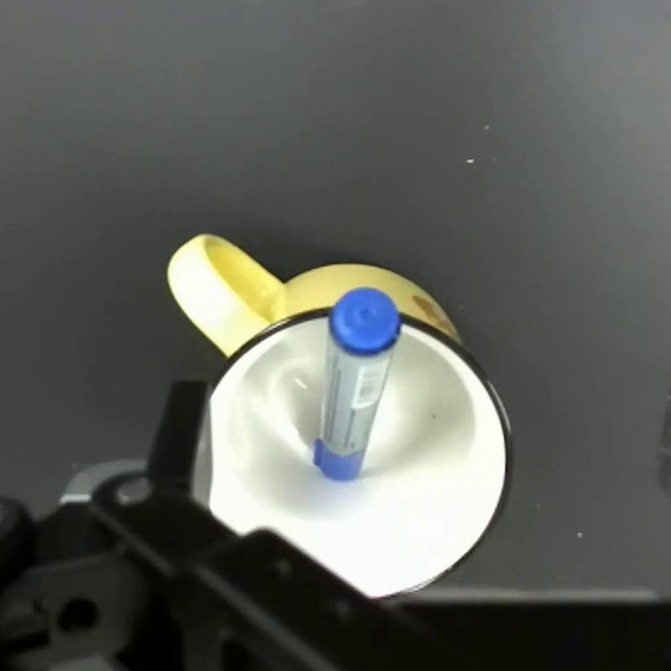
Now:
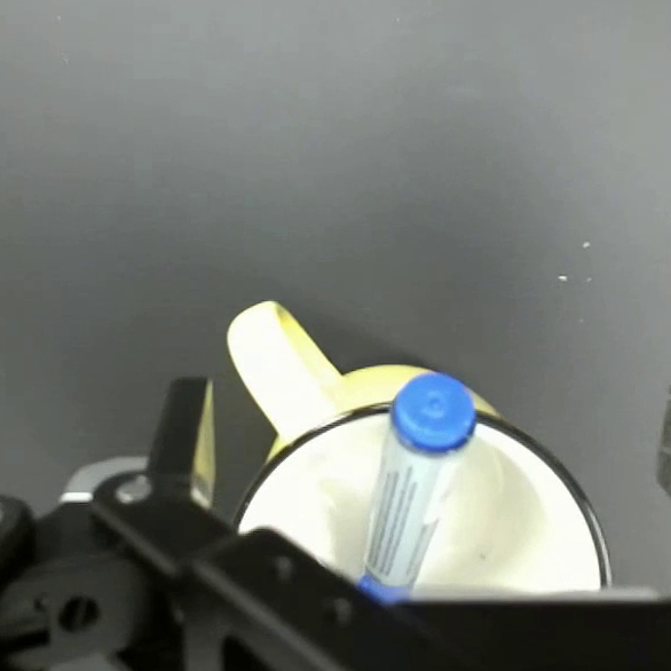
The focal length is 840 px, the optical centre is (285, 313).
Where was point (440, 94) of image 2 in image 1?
[336, 9]
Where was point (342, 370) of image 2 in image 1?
[284, 278]
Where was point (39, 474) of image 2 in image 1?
[49, 408]
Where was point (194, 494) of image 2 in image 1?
on the gripper
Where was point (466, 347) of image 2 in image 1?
[399, 239]
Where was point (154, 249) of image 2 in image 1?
[105, 197]
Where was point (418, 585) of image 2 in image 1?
[359, 460]
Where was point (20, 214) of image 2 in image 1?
out of view
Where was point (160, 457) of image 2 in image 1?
on the gripper
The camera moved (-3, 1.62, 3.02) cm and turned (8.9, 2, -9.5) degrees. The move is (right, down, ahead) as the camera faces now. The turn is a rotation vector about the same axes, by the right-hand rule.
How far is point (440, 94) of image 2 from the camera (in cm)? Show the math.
Same point in image 1: (336, 9)
Lens distortion: small
With the camera's turn undone = (336, 9) rotated by (-8.9, -2, 9.5) degrees = (342, 159)
Shift in x = 342 − 440 = -98 px
Pixels from centre = 342 − 285 = 57 px
Depth = (focal length × move right − pixels from centre × move ahead) ÷ shift = (840 × (-3) − 57 × 3.02) ÷ (-98) = (-2520 − 172.14) ÷ (-98) = -2692.14 ÷ (-98) = 27.5 cm
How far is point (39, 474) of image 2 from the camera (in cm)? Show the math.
Same point in image 1: (49, 408)
Lens distortion: small
With the camera's turn undone = (49, 408) rotated by (-8.9, -2, 9.5) degrees = (-14, 500)
Shift in x = -14 − 39 = -53 px
Pixels from centre = -14 − 285 = -299 px
Depth = (focal length × move right − pixels from centre × move ahead) ÷ shift = (840 × (-3) − (-299) × 3.02) ÷ (-53) = (-2520 − (-902.98)) ÷ (-53) = -1617.02 ÷ (-53) = 30.5 cm
